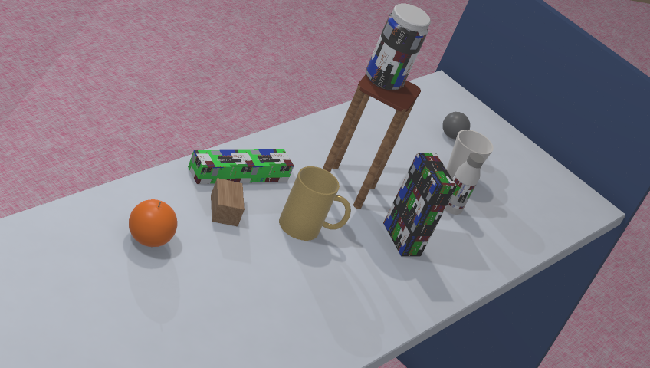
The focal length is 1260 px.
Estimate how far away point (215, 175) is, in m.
2.21
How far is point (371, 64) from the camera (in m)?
2.20
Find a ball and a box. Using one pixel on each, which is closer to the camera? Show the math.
Ball: pixel (455, 124), depth ≈ 257.4 cm
Box: pixel (241, 165), depth ≈ 222.3 cm
Depths: 222.3 < 257.4
Closer: box
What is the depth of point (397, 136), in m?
2.30
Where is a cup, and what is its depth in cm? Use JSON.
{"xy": [467, 147], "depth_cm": 243.8}
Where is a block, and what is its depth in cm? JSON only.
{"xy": [227, 202], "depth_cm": 212.9}
